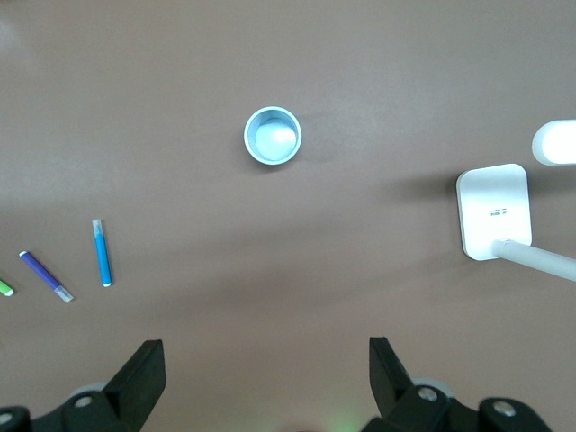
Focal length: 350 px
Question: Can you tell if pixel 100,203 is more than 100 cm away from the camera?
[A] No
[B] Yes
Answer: A

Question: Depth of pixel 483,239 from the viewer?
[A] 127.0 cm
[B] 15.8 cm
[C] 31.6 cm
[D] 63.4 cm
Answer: D

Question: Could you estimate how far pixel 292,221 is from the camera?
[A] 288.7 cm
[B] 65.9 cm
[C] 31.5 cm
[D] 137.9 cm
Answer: B

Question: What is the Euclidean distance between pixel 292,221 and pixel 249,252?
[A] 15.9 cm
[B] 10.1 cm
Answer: B

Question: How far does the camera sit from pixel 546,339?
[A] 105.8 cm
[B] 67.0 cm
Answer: B

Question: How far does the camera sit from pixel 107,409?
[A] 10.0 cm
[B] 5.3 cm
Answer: A

